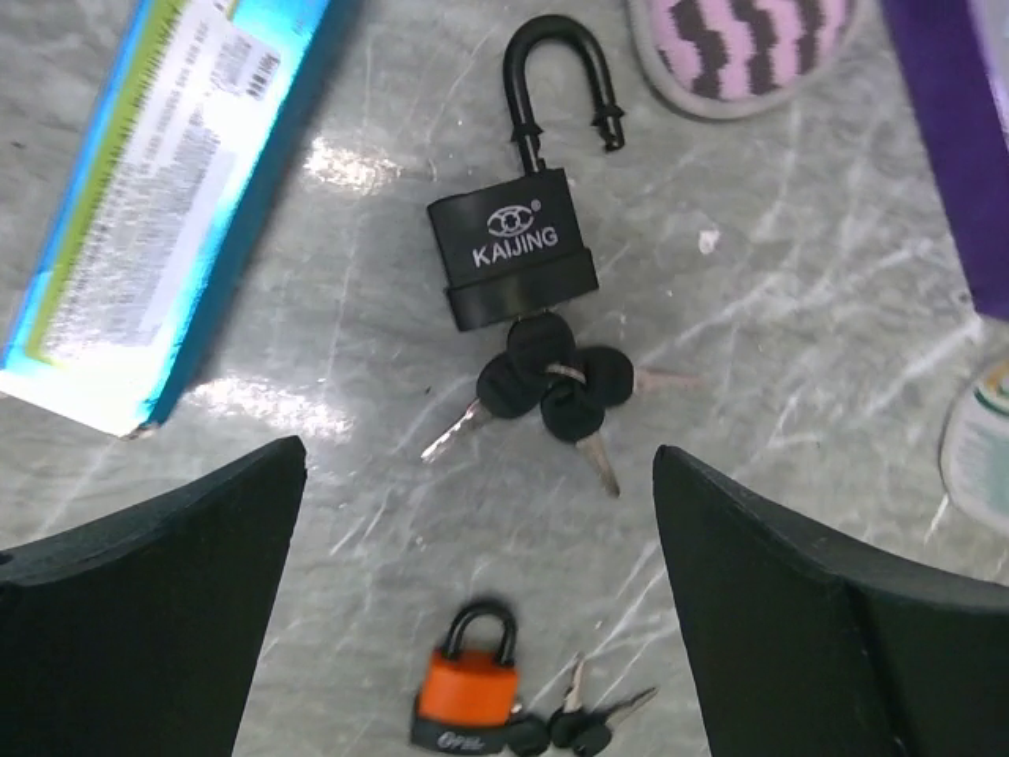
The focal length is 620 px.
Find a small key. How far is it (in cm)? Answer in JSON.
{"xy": [541, 339], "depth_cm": 24.1}
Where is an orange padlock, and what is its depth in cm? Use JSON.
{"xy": [467, 694], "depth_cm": 27.8}
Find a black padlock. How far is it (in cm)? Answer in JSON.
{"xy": [516, 259], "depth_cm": 22.4}
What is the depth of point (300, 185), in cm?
23.2
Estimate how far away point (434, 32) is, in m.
0.224
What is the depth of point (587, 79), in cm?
23.6
